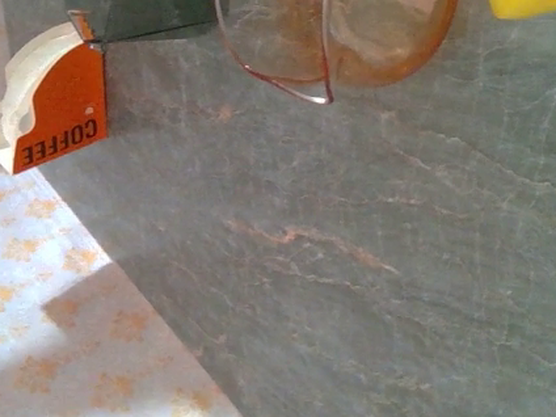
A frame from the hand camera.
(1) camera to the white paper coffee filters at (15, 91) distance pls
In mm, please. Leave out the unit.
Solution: 515
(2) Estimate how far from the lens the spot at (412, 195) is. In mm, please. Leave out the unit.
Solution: 314
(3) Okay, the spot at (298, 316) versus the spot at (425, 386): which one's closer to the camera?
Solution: spot at (425, 386)
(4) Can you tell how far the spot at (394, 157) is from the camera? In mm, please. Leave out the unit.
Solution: 314
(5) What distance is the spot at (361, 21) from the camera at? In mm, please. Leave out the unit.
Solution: 297
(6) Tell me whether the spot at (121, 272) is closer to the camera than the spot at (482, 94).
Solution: No
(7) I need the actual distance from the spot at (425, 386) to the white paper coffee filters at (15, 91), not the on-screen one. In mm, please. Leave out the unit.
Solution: 471
